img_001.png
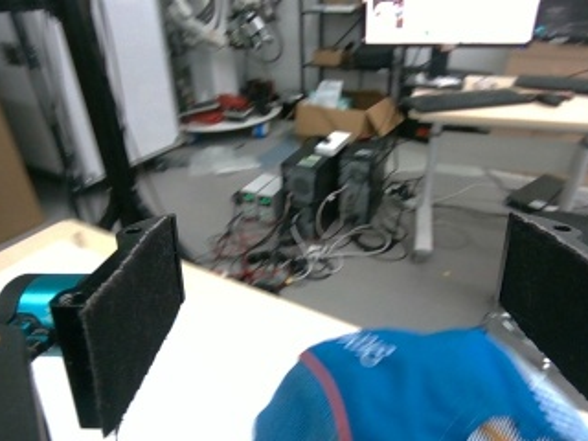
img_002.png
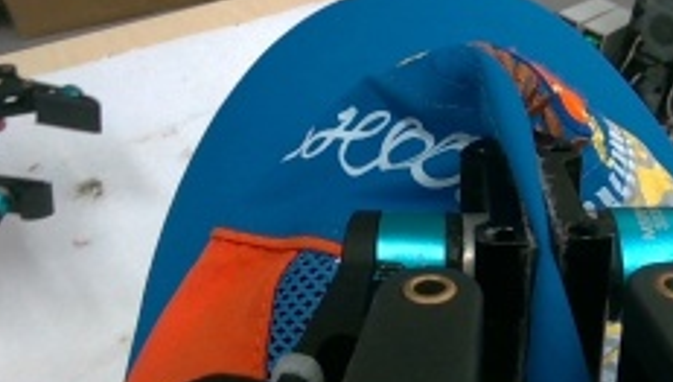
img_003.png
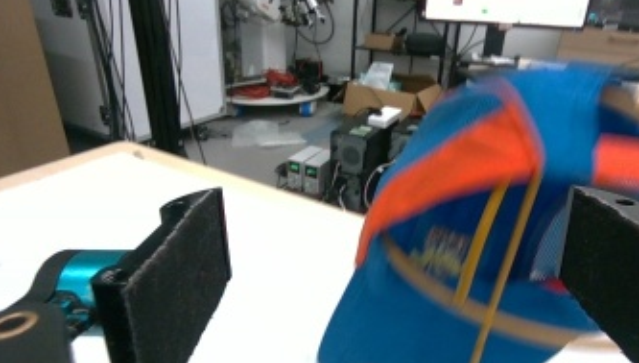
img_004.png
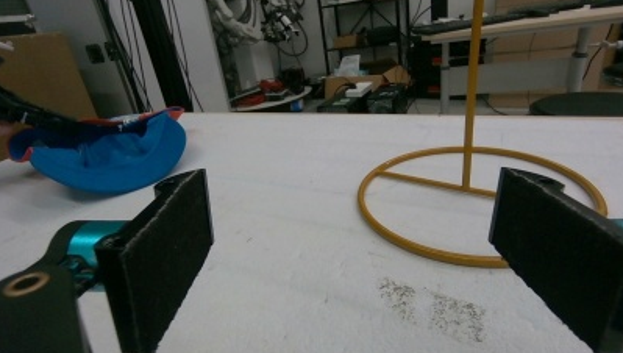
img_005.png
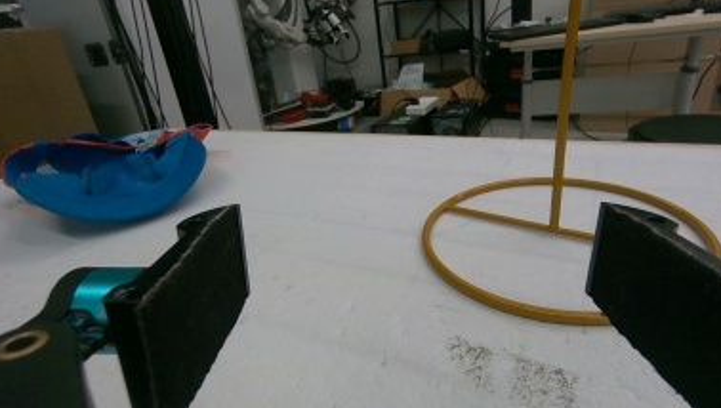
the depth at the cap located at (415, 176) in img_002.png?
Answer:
0.16 m
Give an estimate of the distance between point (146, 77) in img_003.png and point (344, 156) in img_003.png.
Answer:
0.79 m
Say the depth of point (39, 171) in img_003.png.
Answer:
0.71 m
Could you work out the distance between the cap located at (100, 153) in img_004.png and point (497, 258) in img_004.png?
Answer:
0.43 m
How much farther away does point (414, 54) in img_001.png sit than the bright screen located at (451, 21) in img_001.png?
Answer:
1.40 m
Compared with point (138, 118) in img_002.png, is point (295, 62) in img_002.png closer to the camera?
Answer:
yes
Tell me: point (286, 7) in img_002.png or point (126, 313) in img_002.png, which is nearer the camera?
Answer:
point (126, 313) in img_002.png
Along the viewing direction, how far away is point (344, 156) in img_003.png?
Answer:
1.76 m
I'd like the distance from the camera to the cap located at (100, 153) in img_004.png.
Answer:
0.42 m
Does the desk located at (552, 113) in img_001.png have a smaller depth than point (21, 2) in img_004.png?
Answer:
yes
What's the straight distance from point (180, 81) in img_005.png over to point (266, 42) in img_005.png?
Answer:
1.74 m
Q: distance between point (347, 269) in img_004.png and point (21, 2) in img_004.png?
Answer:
2.63 m
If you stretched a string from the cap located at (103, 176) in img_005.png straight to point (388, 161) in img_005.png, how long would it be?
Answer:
0.28 m
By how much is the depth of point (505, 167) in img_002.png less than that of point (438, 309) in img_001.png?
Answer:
1.34 m
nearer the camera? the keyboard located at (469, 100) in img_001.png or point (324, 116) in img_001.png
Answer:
the keyboard located at (469, 100) in img_001.png
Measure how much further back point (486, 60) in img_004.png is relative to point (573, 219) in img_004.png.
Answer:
2.03 m
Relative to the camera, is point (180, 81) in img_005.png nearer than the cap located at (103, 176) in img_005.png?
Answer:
no
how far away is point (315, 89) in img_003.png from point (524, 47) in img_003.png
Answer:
1.53 m
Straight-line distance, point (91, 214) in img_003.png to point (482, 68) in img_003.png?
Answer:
1.36 m
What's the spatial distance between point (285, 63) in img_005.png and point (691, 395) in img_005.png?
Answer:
3.28 m
